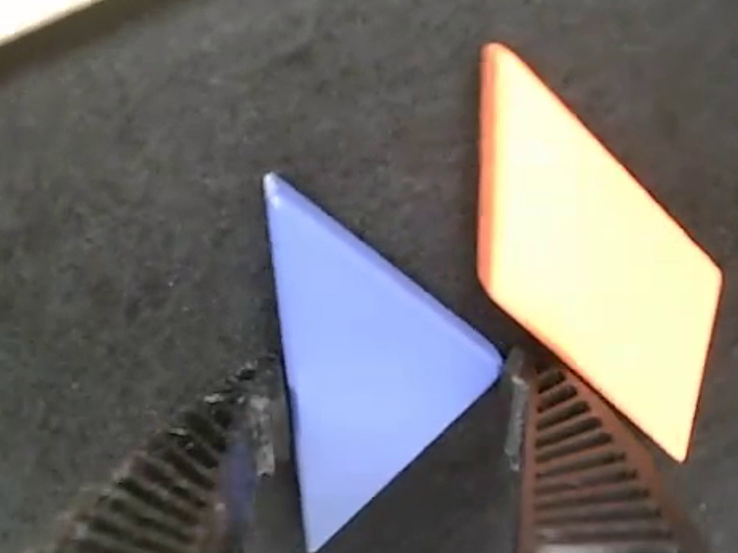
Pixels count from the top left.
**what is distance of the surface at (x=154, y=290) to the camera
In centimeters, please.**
11 cm

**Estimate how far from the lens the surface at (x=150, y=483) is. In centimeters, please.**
9 cm

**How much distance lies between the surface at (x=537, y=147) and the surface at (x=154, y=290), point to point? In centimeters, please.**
6 cm

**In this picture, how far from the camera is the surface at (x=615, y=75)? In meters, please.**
0.10 m

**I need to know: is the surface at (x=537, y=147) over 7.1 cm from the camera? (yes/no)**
Yes

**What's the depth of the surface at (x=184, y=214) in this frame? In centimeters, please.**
11 cm

